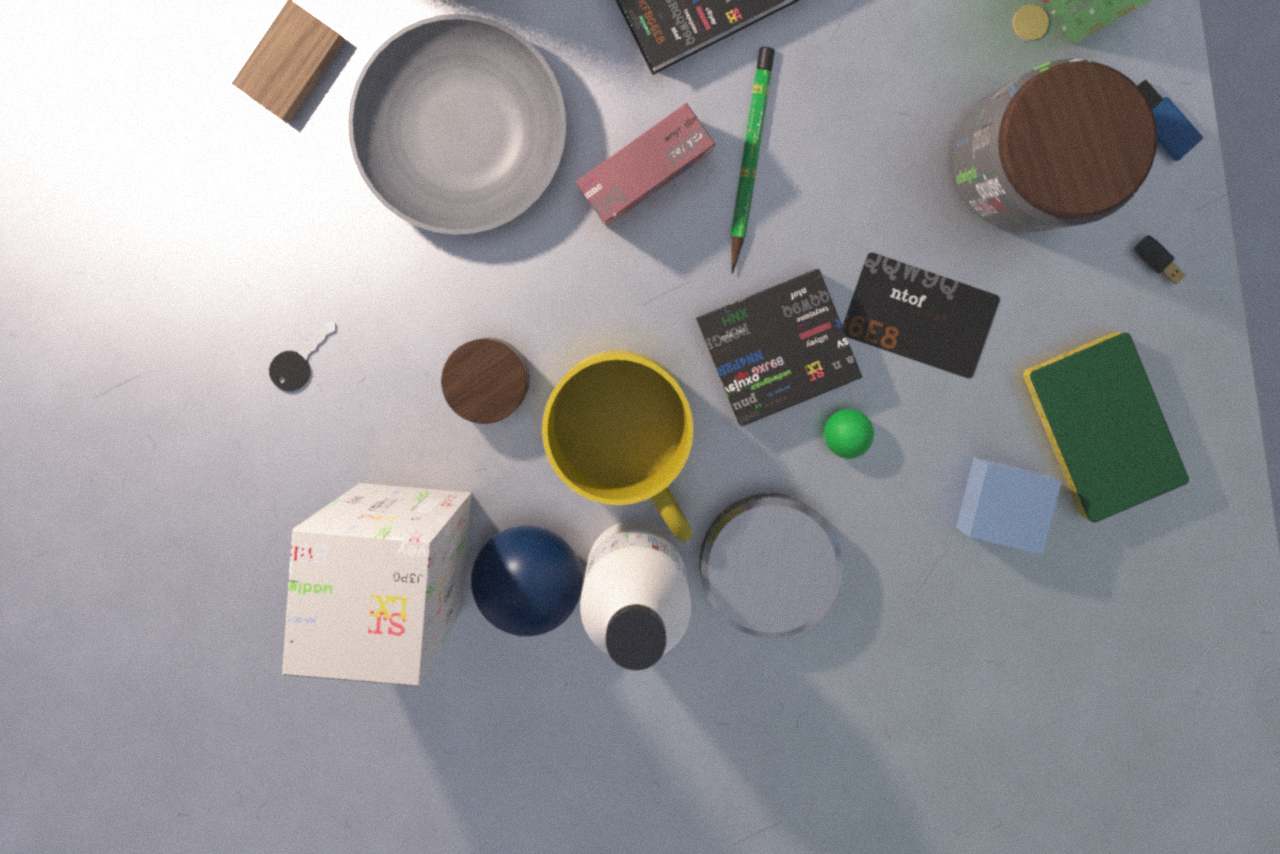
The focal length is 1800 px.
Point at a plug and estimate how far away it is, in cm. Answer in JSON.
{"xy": [1159, 258], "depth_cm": 108.7}
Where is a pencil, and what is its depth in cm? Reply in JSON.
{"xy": [751, 151], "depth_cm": 108.4}
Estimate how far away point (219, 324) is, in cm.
110.0
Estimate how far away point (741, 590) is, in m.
1.077
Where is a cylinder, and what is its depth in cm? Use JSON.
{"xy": [485, 380], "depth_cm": 106.4}
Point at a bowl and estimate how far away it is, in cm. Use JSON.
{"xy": [456, 124], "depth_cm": 108.7}
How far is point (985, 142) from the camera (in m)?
0.984
